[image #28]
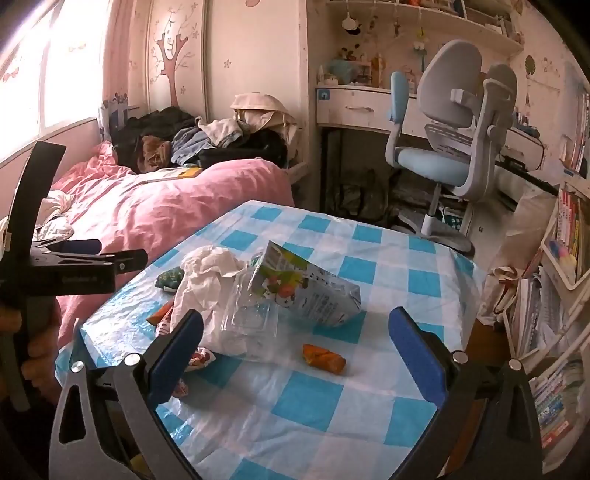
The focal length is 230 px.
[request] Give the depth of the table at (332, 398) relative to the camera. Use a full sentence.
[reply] Relative to the camera, the table at (332, 398) sits at a depth of 18.5 cm.
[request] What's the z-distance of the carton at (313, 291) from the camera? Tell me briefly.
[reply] The carton at (313, 291) sits 23.5 cm from the camera.
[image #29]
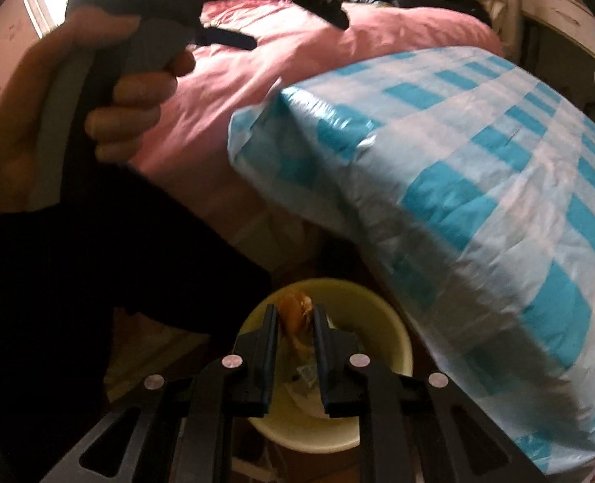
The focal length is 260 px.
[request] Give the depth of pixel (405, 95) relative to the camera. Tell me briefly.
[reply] The camera's distance to pixel (405, 95) comes out to 22.1 cm.
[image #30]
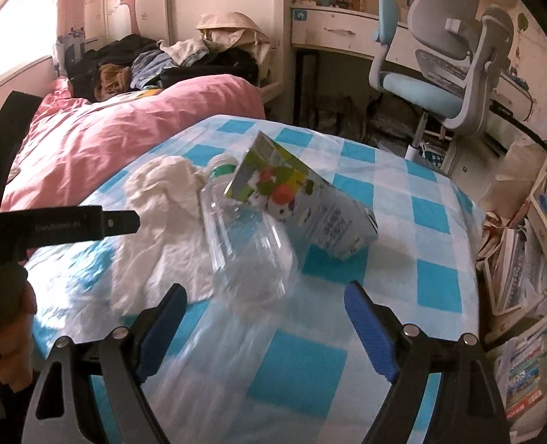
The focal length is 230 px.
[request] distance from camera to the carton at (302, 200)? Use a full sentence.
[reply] The camera sees the carton at (302, 200) at a depth of 16.0 cm.
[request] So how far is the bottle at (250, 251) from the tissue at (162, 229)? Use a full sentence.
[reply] The 3D distance between the bottle at (250, 251) and the tissue at (162, 229) comes to 8.8 cm.
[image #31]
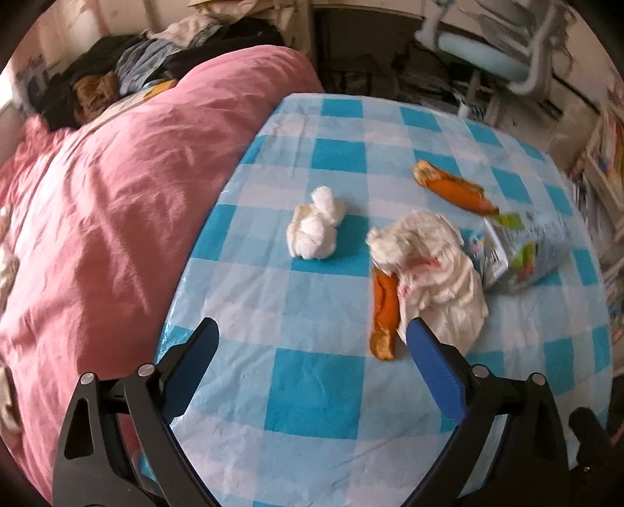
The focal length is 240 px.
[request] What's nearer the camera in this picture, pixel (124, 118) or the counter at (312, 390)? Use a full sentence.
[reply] Of the counter at (312, 390) and pixel (124, 118), the one nearer the lens is the counter at (312, 390).
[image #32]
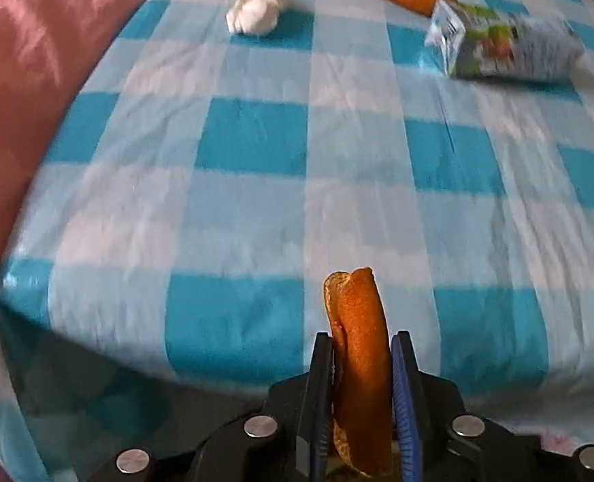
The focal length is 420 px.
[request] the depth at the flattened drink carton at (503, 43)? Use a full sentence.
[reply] The distance between the lens and the flattened drink carton at (503, 43) is 23.9 cm.
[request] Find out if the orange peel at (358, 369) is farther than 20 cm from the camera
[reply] No.
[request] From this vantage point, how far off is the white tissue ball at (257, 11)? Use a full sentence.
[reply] In this image, the depth of the white tissue ball at (257, 11) is roughly 25.2 cm.
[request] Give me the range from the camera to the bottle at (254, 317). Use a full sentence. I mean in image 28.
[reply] The estimated depth of the bottle at (254, 317) from the camera is 23.5 cm.
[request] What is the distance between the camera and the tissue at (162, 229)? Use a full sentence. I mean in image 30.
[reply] The camera sees the tissue at (162, 229) at a depth of 18.9 cm.
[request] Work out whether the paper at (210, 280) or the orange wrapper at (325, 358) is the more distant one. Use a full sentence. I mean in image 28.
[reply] Comparing the orange wrapper at (325, 358) and the paper at (210, 280), the more distant object is the paper.
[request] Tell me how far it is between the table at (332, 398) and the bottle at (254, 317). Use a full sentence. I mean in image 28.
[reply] The segment joining the table at (332, 398) and the bottle at (254, 317) has a length of 11.8 cm.
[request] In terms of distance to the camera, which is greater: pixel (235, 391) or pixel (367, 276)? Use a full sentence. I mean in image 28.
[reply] Between pixel (235, 391) and pixel (367, 276), the one lying at greater depth is pixel (367, 276).
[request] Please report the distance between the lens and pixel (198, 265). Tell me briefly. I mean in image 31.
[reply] The camera is separated from pixel (198, 265) by 17.2 cm.
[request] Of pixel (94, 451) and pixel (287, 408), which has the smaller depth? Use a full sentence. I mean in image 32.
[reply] Of pixel (94, 451) and pixel (287, 408), the shallower in depth is pixel (287, 408).
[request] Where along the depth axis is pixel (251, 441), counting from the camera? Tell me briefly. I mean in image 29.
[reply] The distance from the camera to pixel (251, 441) is 39.3 cm.
